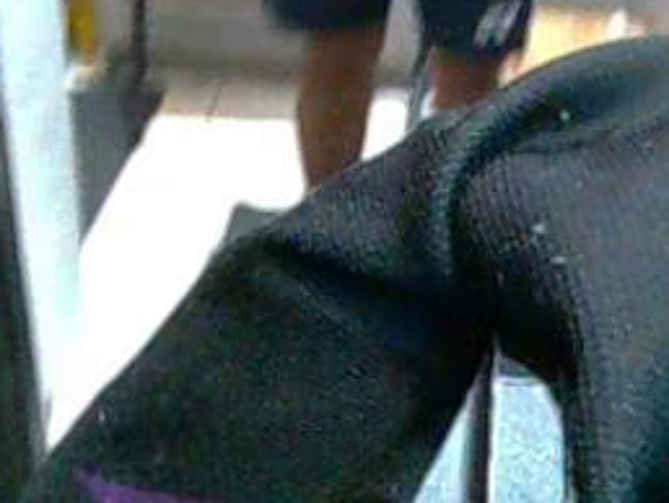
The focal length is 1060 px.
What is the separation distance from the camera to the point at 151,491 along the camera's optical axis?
117 mm

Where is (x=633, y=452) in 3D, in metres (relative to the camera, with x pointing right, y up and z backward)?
(0.022, -0.015, -0.077)

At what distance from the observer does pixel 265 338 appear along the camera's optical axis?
0.116 meters

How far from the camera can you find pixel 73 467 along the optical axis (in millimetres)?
123

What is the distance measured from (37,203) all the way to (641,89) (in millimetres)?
1006

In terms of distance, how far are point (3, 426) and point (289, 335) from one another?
100.8cm

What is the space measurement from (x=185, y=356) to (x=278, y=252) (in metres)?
0.015

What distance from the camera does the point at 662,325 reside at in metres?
0.084

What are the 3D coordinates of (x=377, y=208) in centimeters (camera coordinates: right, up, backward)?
(0.5, 0.5, -11.2)

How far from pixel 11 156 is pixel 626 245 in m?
0.955

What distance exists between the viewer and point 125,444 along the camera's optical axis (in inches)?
4.70

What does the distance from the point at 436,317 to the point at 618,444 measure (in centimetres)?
3.1

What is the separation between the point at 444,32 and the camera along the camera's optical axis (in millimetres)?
1241

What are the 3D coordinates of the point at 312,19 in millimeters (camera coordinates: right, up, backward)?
(-25, 273, -1247)

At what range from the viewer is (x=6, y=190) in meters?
0.987

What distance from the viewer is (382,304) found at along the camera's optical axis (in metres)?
0.109

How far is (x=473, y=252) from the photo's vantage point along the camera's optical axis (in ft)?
0.328
